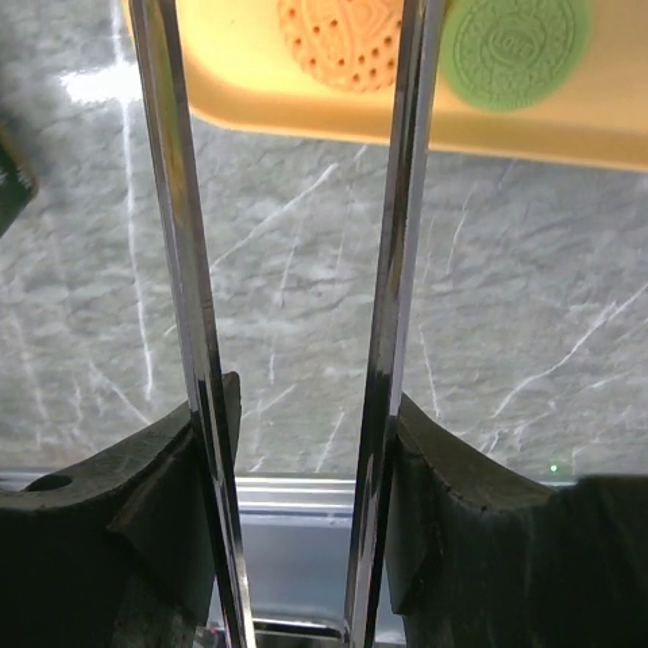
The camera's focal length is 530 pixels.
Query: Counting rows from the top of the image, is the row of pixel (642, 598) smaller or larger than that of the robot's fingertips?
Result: Larger.
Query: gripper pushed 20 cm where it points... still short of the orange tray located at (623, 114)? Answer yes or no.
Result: No.
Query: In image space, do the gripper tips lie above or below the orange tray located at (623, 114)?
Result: Below.
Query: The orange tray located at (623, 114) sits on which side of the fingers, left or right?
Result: Right.
